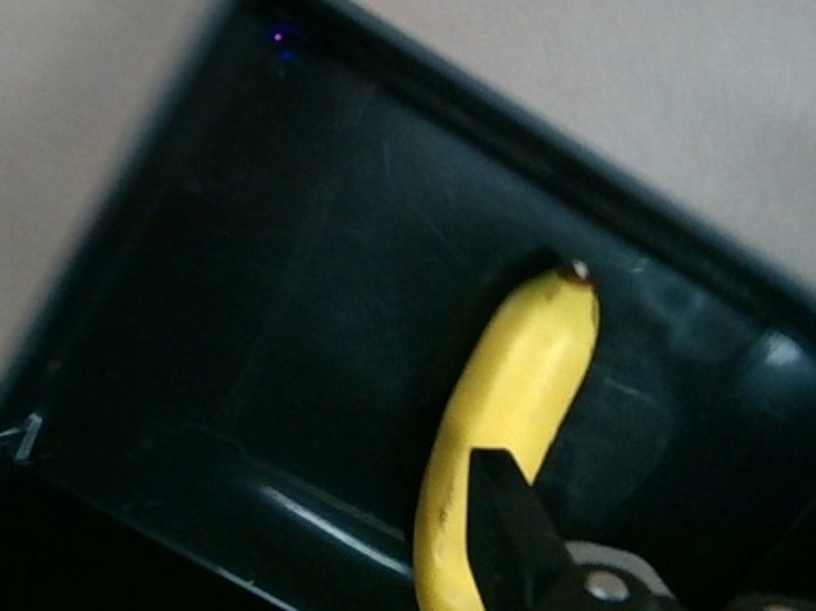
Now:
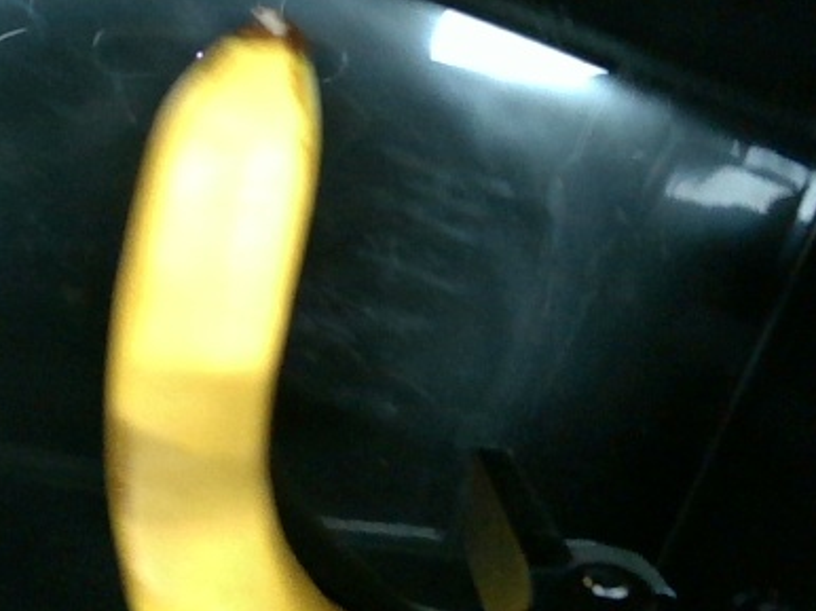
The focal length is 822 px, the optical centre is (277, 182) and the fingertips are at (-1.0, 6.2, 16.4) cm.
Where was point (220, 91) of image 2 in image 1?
[553, 310]
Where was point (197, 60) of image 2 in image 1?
[535, 282]
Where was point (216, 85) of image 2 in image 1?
[550, 304]
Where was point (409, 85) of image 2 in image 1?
[639, 307]
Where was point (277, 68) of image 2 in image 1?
[585, 302]
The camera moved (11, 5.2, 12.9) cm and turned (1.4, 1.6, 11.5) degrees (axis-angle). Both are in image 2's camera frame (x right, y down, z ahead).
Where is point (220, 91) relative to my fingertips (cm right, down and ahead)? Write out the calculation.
Match in image 1: (553, 310)
Lens distortion: small
With the camera's turn undone = (553, 310) rotated by (-1.4, -1.6, -11.5) degrees = (550, 274)
Parallax in x = 550 - 220 = 330 px
Pixels from centre = 550 - 277 = 273 px
Depth = (focal length * move right - pixels from centre * move ahead) / parallax = (822 * 11 - 273 * 12.9) / 330 = (9042 - 3521.7) / 330 = 5520.3 / 330 = 16.7 cm
Right of the camera = (x - centre x) * depth / focal length = (220 - 277) * 16.7 / 822 = -1.2 cm
Down from the camera = (y - centre y) * depth / focal length = (91 - 182) * 16.7 / 822 = -1.8 cm
Offset = (right, down, depth) - fingertips = (-1.2, -1.8, 16.7) - (-1.0, 6.2, 16.4) = (-0.2, -8.0, 0.3) cm
Between the fingers? no
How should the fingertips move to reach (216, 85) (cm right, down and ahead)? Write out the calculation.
Match in image 1: (550, 304)
Lens distortion: small
With the camera's turn undone = (550, 304) rotated by (-1.4, -1.6, -11.5) degrees = (546, 269)
Parallax in x = 546 - 216 = 330 px
Pixels from centre = 546 - 277 = 269 px
Depth = (focal length * move right - pixels from centre * move ahead) / parallax = (822 * 11 - 269 * 12.9) / 330 = (9042 - 3470.1) / 330 = 5571.9 / 330 = 16.9 cm
Right of the camera = (x - centre x) * depth / focal length = (216 - 277) * 16.9 / 822 = -1.3 cm
Down from the camera = (y - centre y) * depth / focal length = (85 - 182) * 16.9 / 822 = -2.0 cm
Offset = (right, down, depth) - fingertips = (-1.3, -2.0, 16.9) - (-1.0, 6.2, 16.4) = (-0.3, -8.2, 0.5) cm
Between the fingers? no
